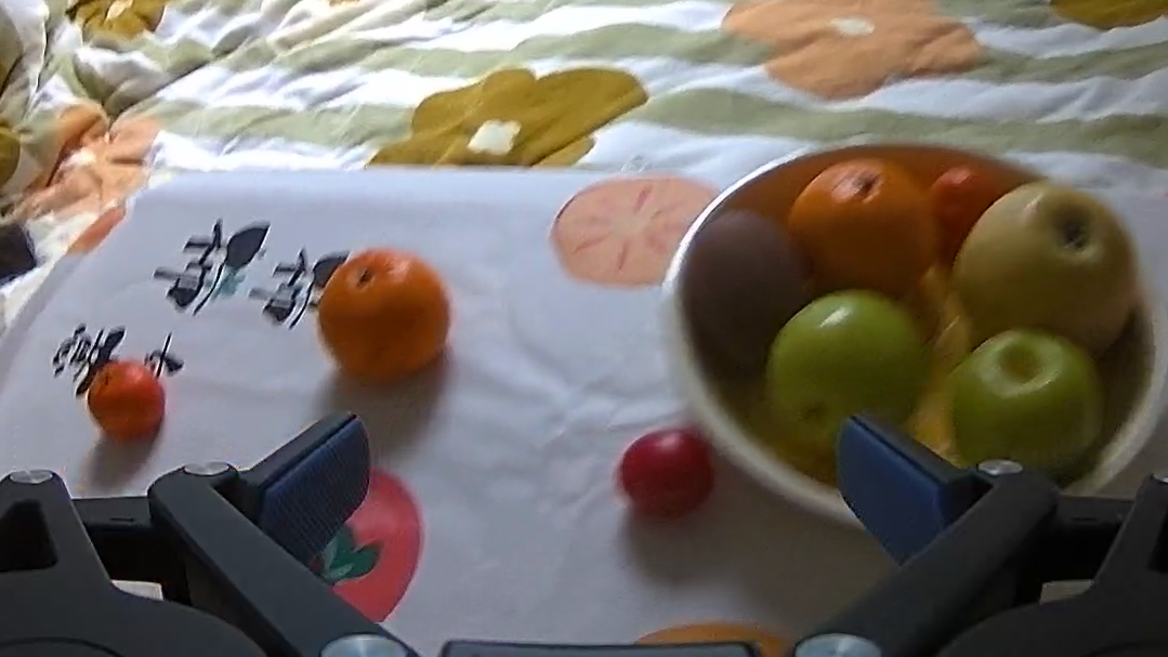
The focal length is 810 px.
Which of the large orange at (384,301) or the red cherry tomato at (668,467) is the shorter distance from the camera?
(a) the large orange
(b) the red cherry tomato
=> b
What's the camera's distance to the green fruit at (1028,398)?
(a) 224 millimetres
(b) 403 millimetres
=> a
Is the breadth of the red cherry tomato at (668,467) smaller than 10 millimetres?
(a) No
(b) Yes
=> a
